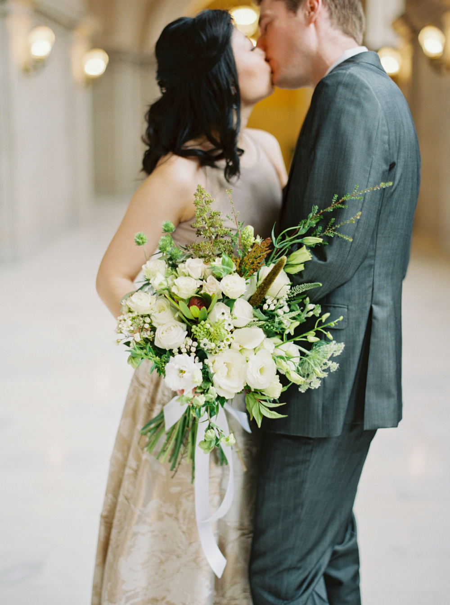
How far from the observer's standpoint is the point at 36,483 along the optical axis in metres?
3.26

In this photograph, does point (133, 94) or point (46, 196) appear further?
point (133, 94)

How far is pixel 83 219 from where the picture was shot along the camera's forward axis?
1252 cm

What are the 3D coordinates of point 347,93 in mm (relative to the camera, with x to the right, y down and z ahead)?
(320, -544, 1497)

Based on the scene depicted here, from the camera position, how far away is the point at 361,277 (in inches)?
64.2

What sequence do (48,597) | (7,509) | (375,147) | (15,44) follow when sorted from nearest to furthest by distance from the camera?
(375,147) → (48,597) → (7,509) → (15,44)

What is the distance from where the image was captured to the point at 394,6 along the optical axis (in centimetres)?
1195

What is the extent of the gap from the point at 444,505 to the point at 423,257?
21.3 ft

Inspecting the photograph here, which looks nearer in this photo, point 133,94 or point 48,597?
point 48,597

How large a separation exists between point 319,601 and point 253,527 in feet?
1.05

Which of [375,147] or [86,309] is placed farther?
[86,309]

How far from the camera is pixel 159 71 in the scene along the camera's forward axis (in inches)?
73.8

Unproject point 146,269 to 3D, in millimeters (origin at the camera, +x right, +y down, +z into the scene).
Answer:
(-191, -81, 1392)

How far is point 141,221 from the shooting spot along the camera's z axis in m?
1.76

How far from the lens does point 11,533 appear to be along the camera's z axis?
287 cm

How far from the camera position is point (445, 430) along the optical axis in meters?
3.91

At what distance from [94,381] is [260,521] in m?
3.05

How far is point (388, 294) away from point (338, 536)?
2.87 feet

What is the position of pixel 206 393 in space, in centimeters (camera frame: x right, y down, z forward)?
(-4, 21, 133)

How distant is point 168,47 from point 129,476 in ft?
4.62

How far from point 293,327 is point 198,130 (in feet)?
2.65

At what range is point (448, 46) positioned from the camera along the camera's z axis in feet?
29.6

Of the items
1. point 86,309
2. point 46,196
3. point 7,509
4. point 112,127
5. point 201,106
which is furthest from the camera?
point 112,127
